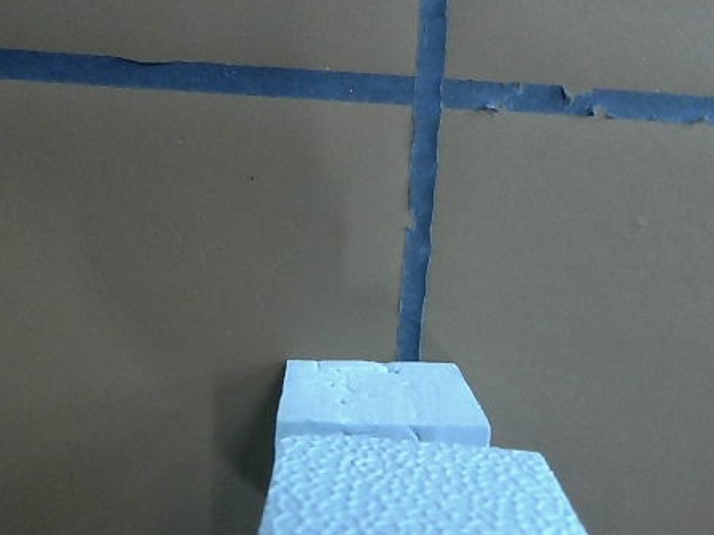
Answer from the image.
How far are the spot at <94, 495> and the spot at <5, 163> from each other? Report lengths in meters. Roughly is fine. roughly 0.12 meters
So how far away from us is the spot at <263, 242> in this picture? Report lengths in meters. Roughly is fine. The camera is 0.26 meters from the spot at <263, 242>.
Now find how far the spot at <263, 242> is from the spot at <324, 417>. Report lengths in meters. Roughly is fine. They're about 0.07 meters apart.
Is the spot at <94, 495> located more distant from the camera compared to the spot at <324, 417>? yep
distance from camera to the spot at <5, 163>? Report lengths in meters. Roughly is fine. The camera is 0.25 meters from the spot at <5, 163>.
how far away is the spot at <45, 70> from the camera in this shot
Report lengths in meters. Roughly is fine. Roughly 0.24 meters from the viewpoint.
